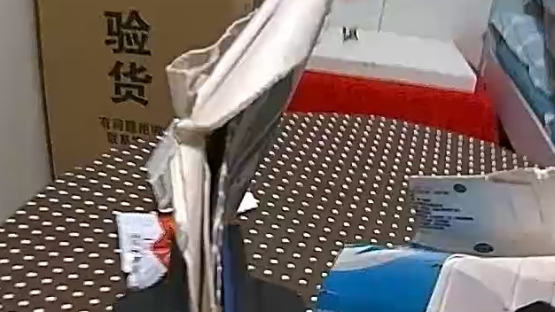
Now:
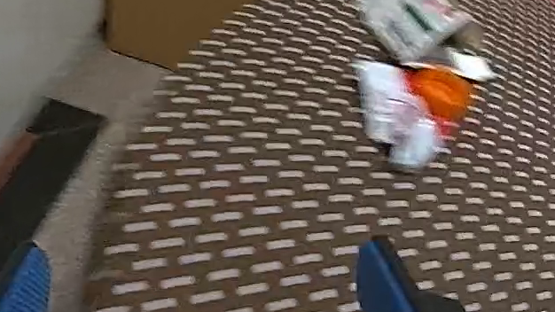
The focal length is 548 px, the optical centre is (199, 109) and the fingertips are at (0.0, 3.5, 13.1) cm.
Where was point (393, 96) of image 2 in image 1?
[144, 236]
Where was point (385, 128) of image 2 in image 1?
[129, 262]
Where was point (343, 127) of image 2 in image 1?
[102, 264]
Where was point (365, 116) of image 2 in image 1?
[120, 254]
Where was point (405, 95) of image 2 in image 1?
[155, 234]
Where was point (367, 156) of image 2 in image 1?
[111, 283]
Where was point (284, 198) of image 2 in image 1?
out of view
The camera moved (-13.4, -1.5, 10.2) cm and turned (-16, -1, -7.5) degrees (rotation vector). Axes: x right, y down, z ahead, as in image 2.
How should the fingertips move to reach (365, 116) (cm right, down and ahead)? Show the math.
Match in image 1: (120, 254)
Lens distortion: small
Corrected for the turn = (120, 254) rotated by (16, 1, 7.5) degrees = (124, 88)
Parallax in x = 124 - 365 = -241 px
Pixels from centre = 124 - 199 = -75 px
Depth = (focal length · move right - pixels from centre · move ahead) / parallax = (548 · (-13.4) - (-75) · 10.2) / (-241) = (-7343.2 - (-765)) / (-241) = -6578.2 / (-241) = 27.3 cm
Right of the camera ≈ 8.5 cm
Down from the camera ≈ 0.4 cm
Offset = (right, down, depth) - fingertips = (8.5, 0.4, 27.3) - (0.0, 3.5, 13.1) = (8.5, -3.1, 14.2) cm
Between the fingers? no
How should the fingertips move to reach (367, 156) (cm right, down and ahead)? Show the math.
Match in image 1: (111, 283)
Lens distortion: small
Corrected for the turn = (111, 283) rotated by (16, 1, 7.5) degrees = (113, 113)
Parallax in x = 113 - 367 = -254 px
Pixels from centre = 113 - 199 = -86 px
Depth = (focal length · move right - pixels from centre · move ahead) / parallax = (548 · (-13.4) - (-86) · 10.2) / (-254) = (-7343.2 - (-877.2)) / (-254) = -6466 / (-254) = 25.5 cm
Right of the camera ≈ 8.0 cm
Down from the camera ≈ 2.3 cm
Offset = (right, down, depth) - fingertips = (8.0, 2.3, 25.5) - (0.0, 3.5, 13.1) = (8.0, -1.2, 12.4) cm
Between the fingers? no
